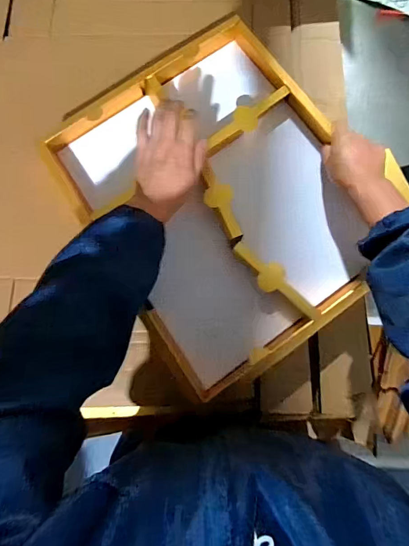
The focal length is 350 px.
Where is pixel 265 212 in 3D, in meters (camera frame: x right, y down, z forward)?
(0.099, -0.107, 0.555)

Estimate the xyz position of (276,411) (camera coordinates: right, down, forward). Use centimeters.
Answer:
(10.8, 18.8, 58.5)

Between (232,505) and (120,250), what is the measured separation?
227mm

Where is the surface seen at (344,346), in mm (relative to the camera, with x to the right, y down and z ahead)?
(210, 96, 565)

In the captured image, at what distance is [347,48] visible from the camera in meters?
0.641

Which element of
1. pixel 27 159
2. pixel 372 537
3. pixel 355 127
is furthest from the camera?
pixel 355 127

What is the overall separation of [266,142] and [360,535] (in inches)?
18.13

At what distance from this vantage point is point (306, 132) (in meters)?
0.509

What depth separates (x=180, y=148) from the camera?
0.410m

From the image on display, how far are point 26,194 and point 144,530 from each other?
531 mm

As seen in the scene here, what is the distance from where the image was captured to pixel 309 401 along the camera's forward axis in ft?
1.878

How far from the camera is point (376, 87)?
2.064 ft

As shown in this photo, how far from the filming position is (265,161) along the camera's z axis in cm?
54.3

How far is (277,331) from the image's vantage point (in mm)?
516

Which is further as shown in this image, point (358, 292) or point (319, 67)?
point (319, 67)

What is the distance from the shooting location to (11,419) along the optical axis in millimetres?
306

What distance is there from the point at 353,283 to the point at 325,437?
28.4cm

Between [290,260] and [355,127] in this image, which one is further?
[355,127]

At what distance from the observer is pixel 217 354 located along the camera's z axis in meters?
0.518

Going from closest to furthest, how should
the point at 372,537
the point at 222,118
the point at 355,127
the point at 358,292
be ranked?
1. the point at 372,537
2. the point at 358,292
3. the point at 222,118
4. the point at 355,127

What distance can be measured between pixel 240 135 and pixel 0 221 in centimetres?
43.2

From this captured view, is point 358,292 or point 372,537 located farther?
point 358,292

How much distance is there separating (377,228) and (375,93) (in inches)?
16.14
